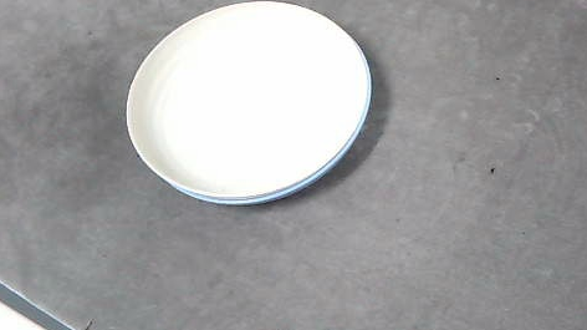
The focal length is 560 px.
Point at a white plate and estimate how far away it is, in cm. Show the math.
Location: (249, 101)
Edge pixels: (168, 182), (330, 20)
Span in the image = √((330 - 168)² + (182 - 20)²) = 229 px
True span ≈ 19.6 cm
Distance = focal length · true span / span in the image = 560 · 19.6 / 229 = 47.9 cm
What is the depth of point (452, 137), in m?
0.444
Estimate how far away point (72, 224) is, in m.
0.481
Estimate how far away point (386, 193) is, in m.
0.433
